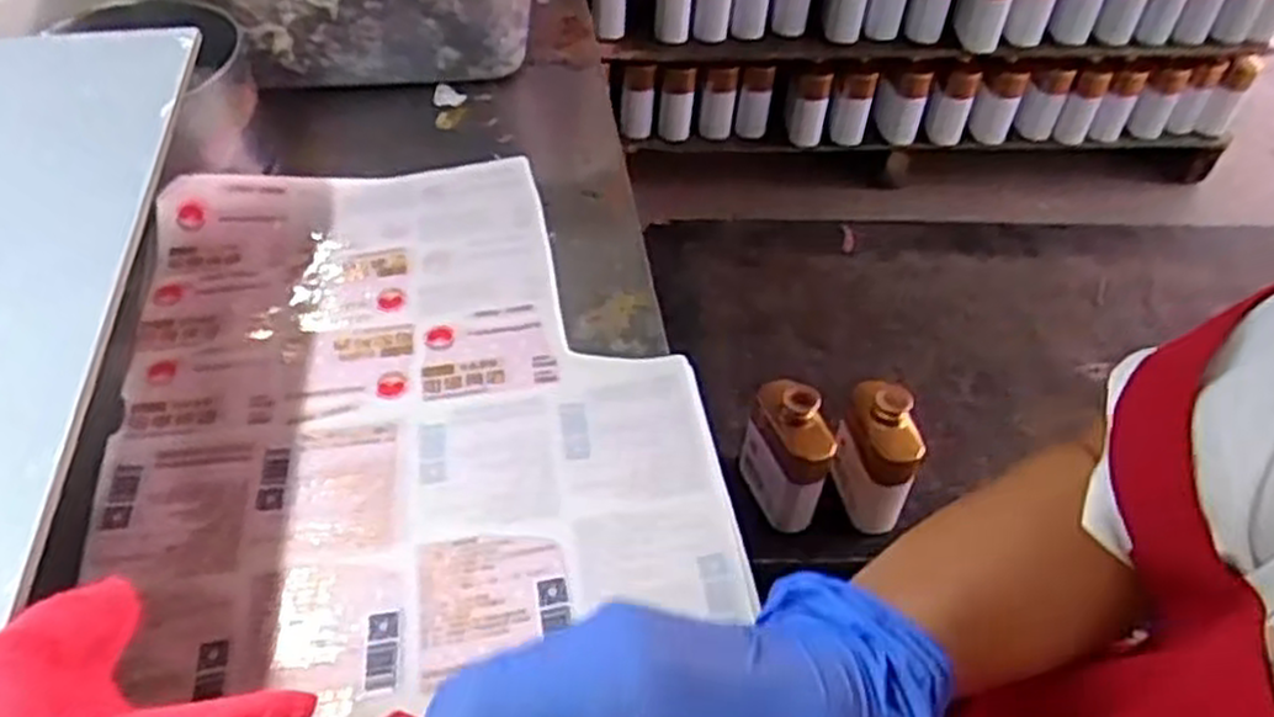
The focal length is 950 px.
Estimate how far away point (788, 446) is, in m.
0.990
